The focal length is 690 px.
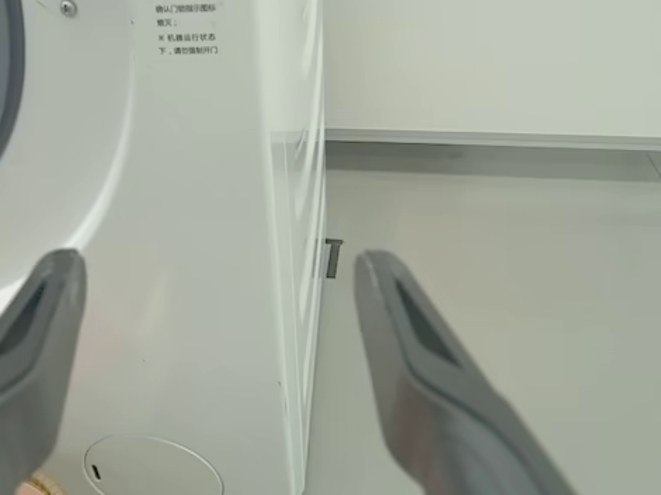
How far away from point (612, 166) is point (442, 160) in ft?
0.758

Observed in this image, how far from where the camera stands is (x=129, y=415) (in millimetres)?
466

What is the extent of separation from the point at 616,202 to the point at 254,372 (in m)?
0.716

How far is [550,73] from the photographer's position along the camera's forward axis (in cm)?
92.4

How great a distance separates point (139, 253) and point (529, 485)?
0.334 metres

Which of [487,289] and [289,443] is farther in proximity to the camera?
[487,289]

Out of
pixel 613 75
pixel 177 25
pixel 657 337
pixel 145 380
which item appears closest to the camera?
pixel 177 25

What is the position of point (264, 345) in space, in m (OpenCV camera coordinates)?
(-0.040, 0.058, 0.423)

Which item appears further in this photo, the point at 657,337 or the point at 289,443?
the point at 657,337

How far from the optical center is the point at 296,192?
45.2cm

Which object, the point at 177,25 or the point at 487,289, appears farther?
the point at 487,289

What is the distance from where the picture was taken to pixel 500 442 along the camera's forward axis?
0.081 meters

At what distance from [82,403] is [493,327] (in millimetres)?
481

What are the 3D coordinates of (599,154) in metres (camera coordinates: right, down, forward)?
(0.386, -0.138, 1.108)

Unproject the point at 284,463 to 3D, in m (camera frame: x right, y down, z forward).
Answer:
(-0.033, 0.152, 0.493)

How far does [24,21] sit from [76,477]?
35.0cm

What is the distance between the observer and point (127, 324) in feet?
1.363

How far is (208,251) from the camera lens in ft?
1.254

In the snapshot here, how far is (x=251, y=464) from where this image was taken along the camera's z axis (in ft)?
1.621

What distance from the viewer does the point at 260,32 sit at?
0.316 meters

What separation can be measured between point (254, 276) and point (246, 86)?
0.372 feet

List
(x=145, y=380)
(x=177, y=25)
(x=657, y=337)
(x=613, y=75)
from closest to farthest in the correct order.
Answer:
(x=177, y=25)
(x=145, y=380)
(x=657, y=337)
(x=613, y=75)

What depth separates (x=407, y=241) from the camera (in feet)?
3.041
